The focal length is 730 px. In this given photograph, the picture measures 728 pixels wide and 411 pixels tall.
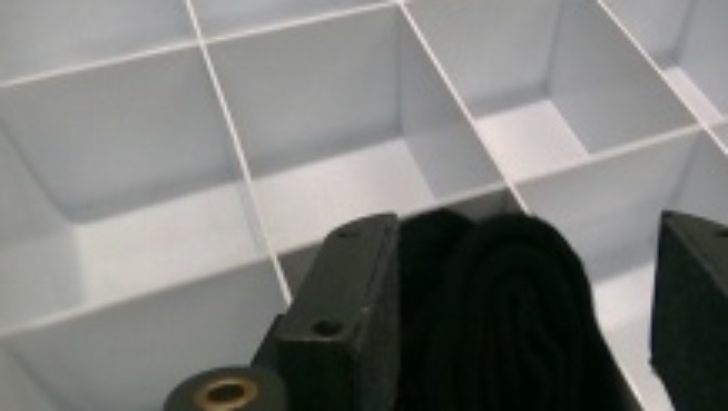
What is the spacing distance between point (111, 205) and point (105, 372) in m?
0.082

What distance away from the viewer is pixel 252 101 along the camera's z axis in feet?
0.772

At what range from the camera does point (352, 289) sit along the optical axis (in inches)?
3.30

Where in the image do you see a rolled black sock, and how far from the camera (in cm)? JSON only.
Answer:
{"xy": [499, 369], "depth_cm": 14.7}

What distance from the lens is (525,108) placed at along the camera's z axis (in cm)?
27.5

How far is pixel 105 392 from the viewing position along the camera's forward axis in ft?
0.596

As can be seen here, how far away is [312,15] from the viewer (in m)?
0.303

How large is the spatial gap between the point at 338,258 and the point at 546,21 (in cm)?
18.9

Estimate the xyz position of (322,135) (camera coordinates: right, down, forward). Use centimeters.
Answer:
(-1.3, -2.4, 25.4)

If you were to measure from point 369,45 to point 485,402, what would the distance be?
130 mm

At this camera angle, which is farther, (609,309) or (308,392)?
(609,309)

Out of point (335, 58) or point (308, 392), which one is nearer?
point (308, 392)

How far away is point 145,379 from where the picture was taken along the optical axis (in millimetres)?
184

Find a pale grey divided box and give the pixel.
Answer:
[252,148]

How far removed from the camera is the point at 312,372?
7.4cm

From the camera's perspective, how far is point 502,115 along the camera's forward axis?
274 mm

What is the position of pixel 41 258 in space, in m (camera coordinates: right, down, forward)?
(-0.086, 0.015, 0.208)

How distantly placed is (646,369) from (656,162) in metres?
0.062
